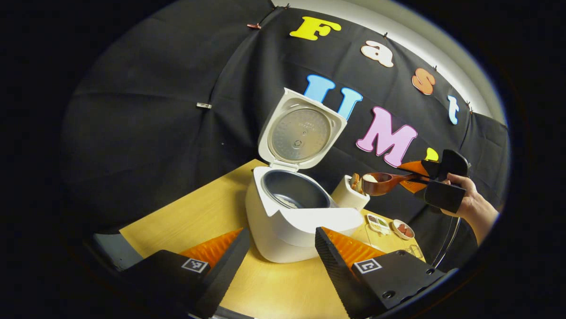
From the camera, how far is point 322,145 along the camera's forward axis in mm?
485

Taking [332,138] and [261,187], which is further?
[332,138]

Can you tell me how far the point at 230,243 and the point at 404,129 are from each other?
0.991 m

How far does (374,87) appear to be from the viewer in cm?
65.9

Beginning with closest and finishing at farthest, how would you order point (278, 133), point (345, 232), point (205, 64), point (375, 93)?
point (345, 232) < point (278, 133) < point (205, 64) < point (375, 93)

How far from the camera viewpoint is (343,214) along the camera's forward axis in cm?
27.4

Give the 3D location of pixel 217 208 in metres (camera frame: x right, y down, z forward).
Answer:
(-0.191, 0.162, 0.395)

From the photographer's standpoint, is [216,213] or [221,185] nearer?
[216,213]

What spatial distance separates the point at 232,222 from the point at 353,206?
44.6cm

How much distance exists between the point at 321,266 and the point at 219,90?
1016 millimetres

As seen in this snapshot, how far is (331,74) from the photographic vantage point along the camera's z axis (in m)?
0.691

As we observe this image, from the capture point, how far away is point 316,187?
0.456 m

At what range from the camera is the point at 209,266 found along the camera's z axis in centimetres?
6.6

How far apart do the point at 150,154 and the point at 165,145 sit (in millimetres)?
108

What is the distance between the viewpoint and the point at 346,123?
17.20 inches

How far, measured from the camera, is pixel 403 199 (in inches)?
27.05

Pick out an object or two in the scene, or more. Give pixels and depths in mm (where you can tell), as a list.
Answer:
- white rice cooker [284,220]: 223 mm
- white chopstick holder [348,192]: 527 mm
- dark inner pot [291,189]: 486 mm
- wooden spoon [384,182]

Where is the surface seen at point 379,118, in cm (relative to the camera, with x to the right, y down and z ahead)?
(54.1, -26.1, 69.3)
